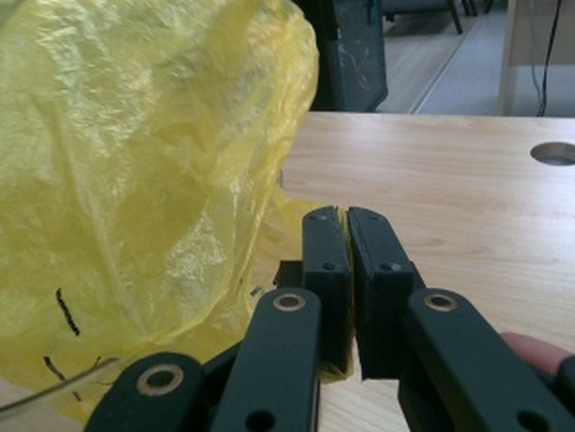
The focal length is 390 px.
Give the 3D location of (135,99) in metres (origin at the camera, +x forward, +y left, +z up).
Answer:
(0.113, 0.043, 0.033)

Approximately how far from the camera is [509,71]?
1460 millimetres

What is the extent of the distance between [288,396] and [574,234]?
1.107ft

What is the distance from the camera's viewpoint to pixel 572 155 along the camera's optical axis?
379 mm

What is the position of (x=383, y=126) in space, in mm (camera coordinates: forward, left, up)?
(516, -129, 119)

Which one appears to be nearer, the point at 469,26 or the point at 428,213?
the point at 428,213

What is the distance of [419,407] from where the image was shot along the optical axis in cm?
6.3

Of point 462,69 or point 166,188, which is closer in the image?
point 166,188

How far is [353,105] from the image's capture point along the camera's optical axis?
1716 mm

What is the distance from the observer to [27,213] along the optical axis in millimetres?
107

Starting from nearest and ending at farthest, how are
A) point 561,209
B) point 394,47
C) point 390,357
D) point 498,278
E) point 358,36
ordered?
point 390,357, point 498,278, point 561,209, point 358,36, point 394,47

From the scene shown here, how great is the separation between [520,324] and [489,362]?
0.784ft

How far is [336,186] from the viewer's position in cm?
42.8

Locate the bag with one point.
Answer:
(108, 171)

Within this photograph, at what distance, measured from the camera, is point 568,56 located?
1.26 metres

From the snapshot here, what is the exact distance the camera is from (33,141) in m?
0.11

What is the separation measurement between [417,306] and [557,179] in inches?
14.75

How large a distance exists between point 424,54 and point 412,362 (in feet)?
9.63
